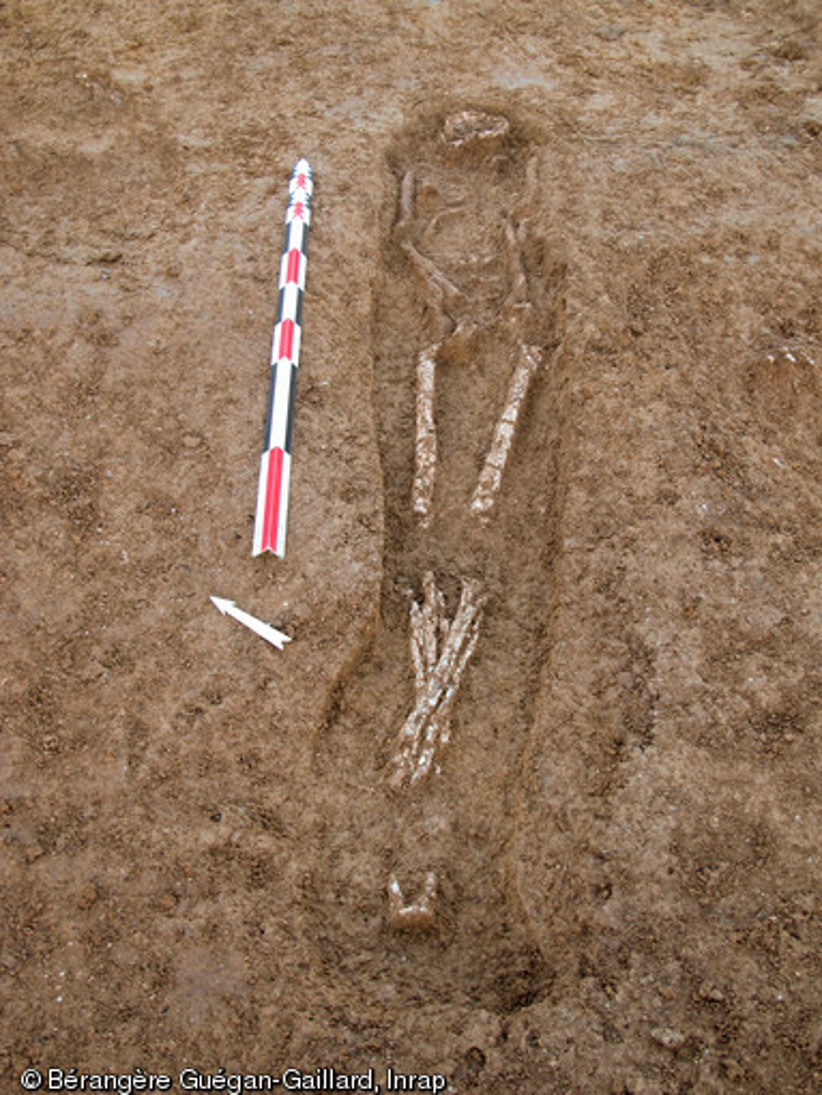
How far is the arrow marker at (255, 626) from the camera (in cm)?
390.0
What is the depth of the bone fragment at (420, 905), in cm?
326.2
